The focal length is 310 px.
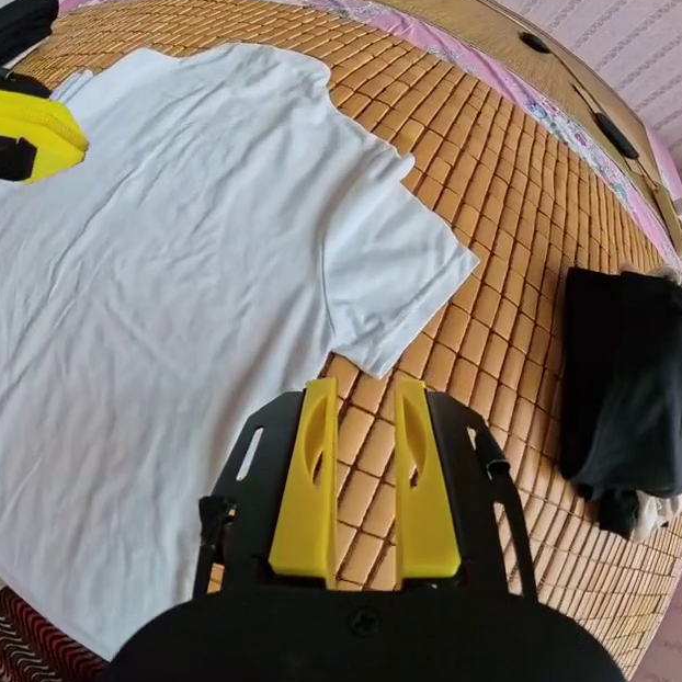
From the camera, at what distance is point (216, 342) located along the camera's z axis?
0.220 meters

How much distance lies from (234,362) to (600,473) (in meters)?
0.363

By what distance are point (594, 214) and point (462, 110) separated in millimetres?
268

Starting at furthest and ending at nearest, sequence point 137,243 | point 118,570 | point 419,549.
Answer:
point 137,243
point 118,570
point 419,549

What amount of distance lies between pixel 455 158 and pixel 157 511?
17.97 inches

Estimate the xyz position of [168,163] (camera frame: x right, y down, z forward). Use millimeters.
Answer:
(-170, -176, 253)

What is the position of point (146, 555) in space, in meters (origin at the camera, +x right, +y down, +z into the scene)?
(-0.144, 0.146, 0.160)

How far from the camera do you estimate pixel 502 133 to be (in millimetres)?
369

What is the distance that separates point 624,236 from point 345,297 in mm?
554

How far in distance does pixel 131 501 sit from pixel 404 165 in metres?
0.377

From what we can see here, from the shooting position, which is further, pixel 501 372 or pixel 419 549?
pixel 501 372

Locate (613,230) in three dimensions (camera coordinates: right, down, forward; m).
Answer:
(0.466, -0.212, 0.389)

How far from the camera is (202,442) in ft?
0.652

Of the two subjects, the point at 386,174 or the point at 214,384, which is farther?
the point at 386,174

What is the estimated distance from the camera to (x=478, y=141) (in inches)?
13.51

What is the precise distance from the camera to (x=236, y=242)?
0.800ft

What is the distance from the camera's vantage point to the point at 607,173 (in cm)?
45.1

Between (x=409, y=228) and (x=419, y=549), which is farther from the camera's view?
(x=409, y=228)

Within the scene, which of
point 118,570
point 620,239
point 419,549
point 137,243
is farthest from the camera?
point 620,239

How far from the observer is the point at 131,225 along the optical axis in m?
0.231

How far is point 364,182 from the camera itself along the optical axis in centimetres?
27.3

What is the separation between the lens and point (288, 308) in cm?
23.7

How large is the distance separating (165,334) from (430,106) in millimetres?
419
